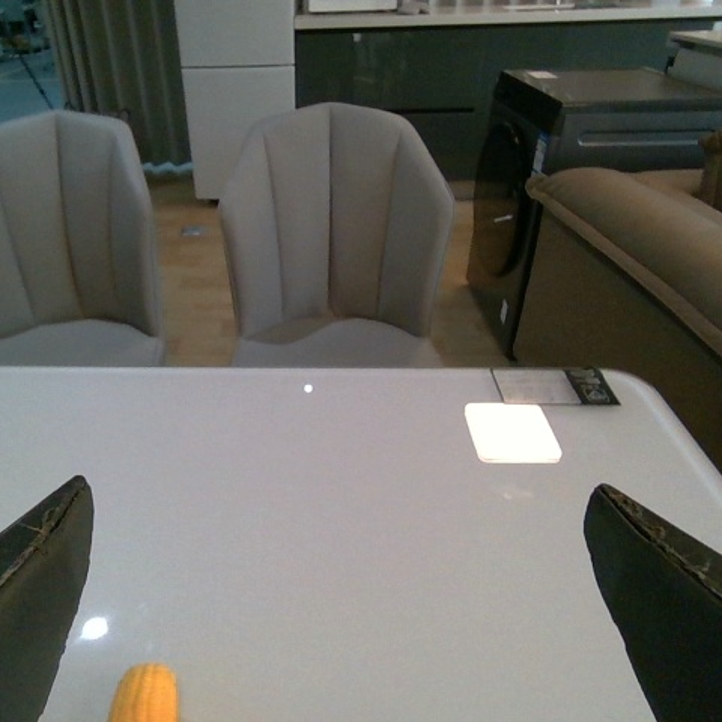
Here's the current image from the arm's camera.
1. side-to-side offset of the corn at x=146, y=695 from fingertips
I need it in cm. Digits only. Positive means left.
+9.7
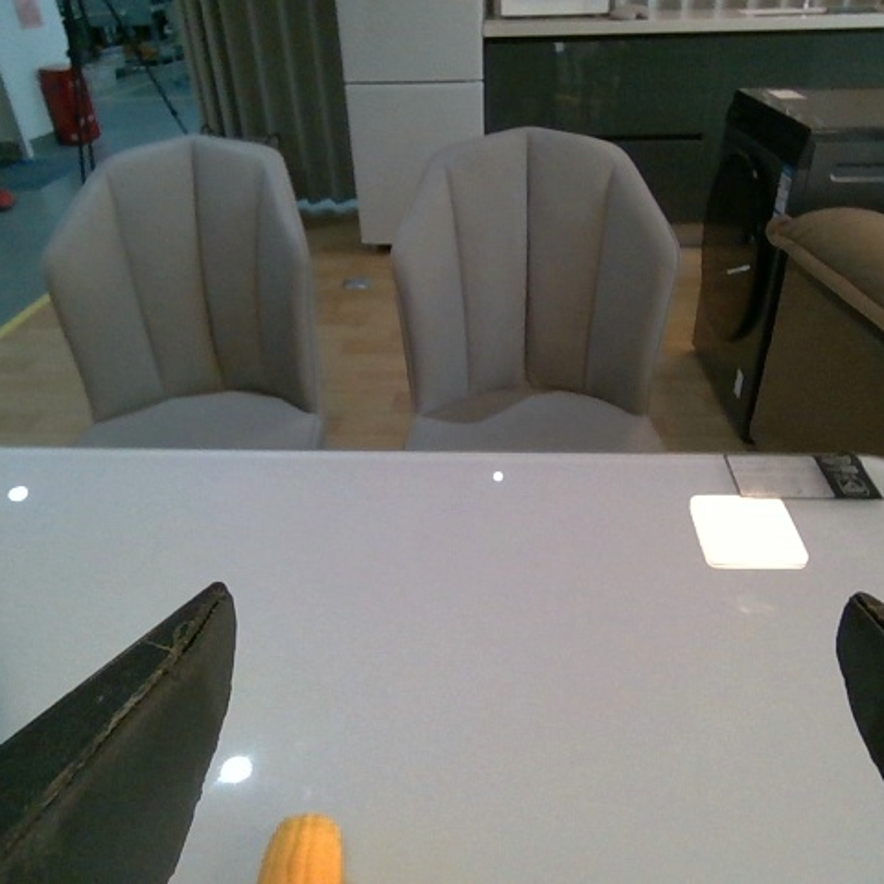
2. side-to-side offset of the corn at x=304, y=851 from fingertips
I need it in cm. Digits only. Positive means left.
+9.5
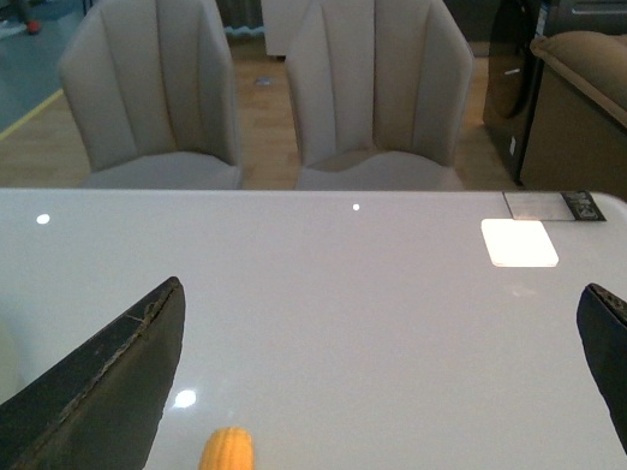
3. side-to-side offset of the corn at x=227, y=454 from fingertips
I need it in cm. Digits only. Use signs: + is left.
+9.6
